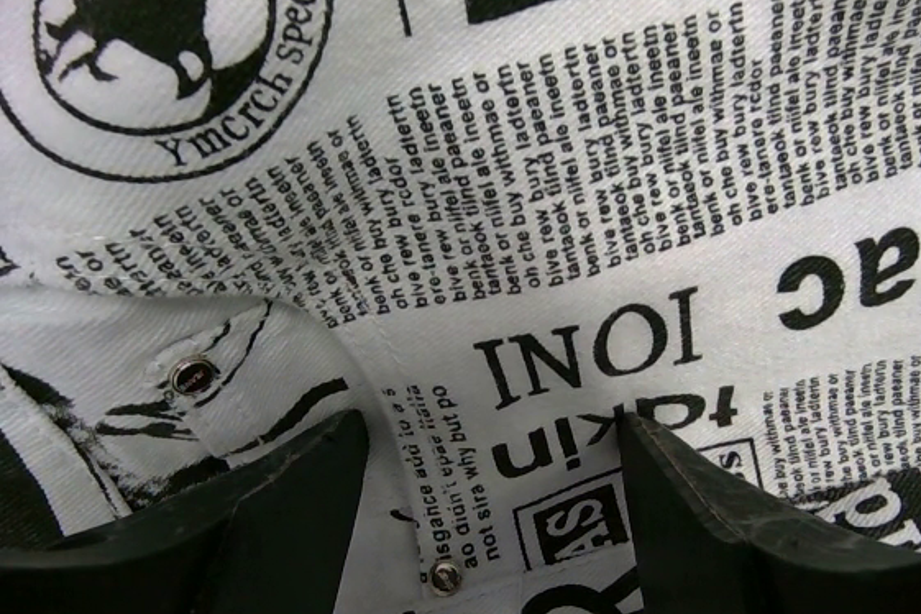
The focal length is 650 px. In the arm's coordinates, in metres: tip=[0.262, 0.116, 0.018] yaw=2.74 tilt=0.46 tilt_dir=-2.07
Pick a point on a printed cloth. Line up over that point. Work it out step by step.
Printed cloth: at (657, 202)
Where the gripper would land: (489, 428)
Gap right in the picture ≈ 0.033 m
Gap up in the picture ≈ 0.053 m
Picture right, in the arm's axes = (cos(yaw), sin(yaw)) = (cos(2.74), sin(2.74)) = (-0.920, 0.391)
Picture up, in the arm's axes = (-sin(yaw), cos(yaw)) = (-0.391, -0.920)
Move = gap right × picture right + gap up × picture up = 0.033 × (-0.920, 0.391) + 0.053 × (-0.391, -0.920) = (-0.051, -0.036) m
Target = tip + move = (0.262, 0.116) + (-0.051, -0.036) = (0.211, 0.080) m
Distance to move = √((-0.051)² + (-0.036)²) = 0.062 m
Lined up to begin with (within 0.02 m)? 0.062 ≥ 0.02, so no
